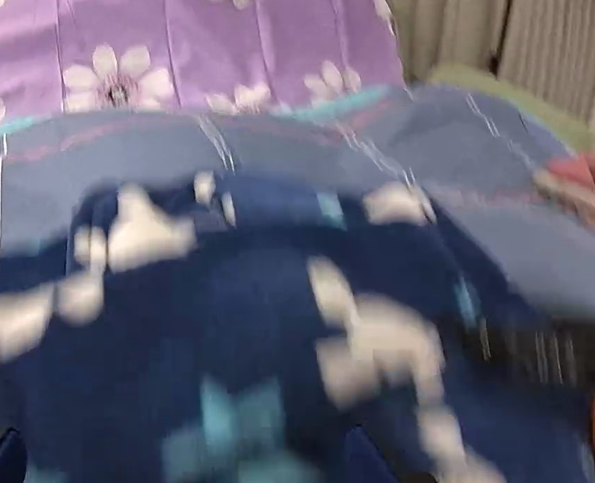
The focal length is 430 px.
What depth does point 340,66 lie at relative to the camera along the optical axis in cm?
112.7

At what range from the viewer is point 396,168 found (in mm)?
721

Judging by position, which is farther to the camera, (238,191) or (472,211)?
(472,211)

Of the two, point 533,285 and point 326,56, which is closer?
point 533,285

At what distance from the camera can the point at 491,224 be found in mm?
446

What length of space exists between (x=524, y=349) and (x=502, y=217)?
0.33 metres

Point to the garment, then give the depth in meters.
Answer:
(194, 346), 0.188 meters

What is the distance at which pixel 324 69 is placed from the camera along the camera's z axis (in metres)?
1.10

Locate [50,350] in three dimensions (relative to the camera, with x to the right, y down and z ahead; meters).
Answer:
(-0.115, 0.050, 0.174)

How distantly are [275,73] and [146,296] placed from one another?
36.54 inches

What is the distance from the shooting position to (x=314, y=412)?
0.586ft

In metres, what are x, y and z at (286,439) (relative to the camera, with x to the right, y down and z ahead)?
(-0.002, 0.082, 0.168)

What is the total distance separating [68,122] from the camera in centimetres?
58.5

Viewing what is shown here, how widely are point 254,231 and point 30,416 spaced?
161 mm

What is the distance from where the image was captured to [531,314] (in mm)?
279

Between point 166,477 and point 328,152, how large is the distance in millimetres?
667

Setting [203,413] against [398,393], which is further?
[398,393]

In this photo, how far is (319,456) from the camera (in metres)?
0.17
